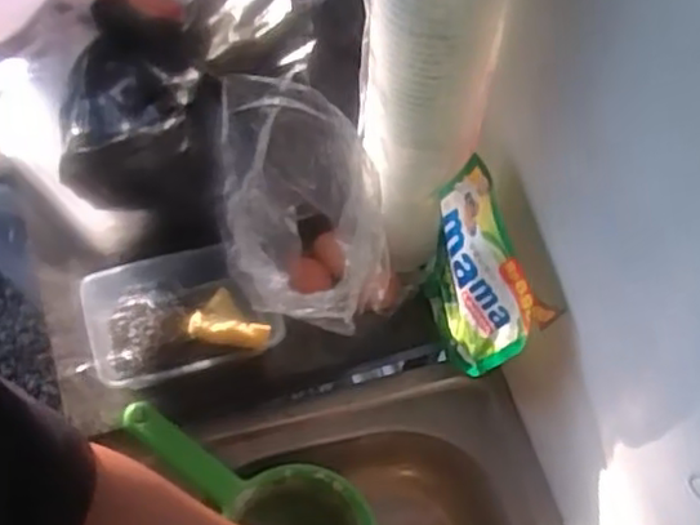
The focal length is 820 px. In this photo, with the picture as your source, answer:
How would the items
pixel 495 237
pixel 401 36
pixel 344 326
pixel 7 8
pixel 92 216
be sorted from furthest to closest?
pixel 7 8, pixel 92 216, pixel 344 326, pixel 495 237, pixel 401 36

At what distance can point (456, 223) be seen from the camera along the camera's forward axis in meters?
0.701

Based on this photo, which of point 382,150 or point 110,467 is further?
point 382,150

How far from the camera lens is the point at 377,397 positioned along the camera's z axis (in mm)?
820

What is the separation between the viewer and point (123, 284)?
0.780 metres

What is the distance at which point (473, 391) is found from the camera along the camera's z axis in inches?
32.31

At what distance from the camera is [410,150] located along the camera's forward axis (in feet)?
2.230

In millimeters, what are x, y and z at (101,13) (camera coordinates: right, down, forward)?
(-261, -260, 871)

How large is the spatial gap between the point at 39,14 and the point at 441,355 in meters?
0.594

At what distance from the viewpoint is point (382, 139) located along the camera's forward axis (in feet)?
2.214

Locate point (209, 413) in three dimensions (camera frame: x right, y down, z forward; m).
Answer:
(-0.140, 0.151, 0.814)

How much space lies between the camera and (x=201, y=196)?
803mm

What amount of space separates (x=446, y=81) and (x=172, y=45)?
0.362 metres

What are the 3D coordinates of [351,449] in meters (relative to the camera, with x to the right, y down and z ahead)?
(0.001, 0.191, 0.831)

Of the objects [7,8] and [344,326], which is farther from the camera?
[7,8]

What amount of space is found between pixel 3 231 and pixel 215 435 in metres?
0.889

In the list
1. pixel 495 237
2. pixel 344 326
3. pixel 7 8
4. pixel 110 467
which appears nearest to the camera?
pixel 110 467

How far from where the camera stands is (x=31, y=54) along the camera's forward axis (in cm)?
91.1

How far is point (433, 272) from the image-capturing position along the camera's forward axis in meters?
0.811

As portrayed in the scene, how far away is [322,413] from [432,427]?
110 millimetres

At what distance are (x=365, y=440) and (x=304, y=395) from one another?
7.6 cm

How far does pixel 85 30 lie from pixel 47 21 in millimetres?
47

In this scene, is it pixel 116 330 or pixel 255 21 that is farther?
pixel 255 21
